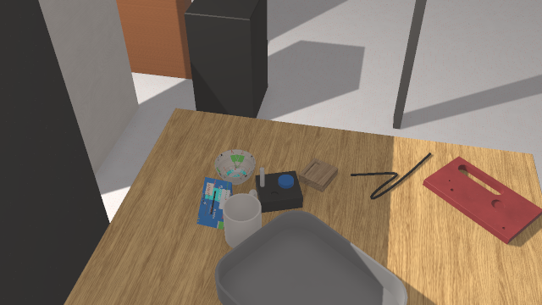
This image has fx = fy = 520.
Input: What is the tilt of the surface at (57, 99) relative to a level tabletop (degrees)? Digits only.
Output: 90
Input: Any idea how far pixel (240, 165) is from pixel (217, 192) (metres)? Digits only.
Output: 0.127
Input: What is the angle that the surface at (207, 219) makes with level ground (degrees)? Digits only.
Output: 48
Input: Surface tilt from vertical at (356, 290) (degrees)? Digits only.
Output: 90
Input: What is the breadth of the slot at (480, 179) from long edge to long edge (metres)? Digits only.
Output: 0.027
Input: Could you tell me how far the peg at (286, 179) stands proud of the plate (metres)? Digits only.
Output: 0.009
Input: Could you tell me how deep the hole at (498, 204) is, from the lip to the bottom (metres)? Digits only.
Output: 0.004
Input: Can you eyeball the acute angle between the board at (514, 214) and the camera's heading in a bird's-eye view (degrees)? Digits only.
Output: 38
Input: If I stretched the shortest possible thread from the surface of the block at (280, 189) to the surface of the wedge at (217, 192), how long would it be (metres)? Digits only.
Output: 0.052
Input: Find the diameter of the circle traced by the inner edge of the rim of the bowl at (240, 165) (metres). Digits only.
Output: 0.083
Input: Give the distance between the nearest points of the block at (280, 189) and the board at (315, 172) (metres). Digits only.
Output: 0.007
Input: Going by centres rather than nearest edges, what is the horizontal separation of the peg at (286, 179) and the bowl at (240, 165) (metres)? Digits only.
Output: 0.114
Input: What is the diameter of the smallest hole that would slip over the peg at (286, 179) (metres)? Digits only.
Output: 0.032
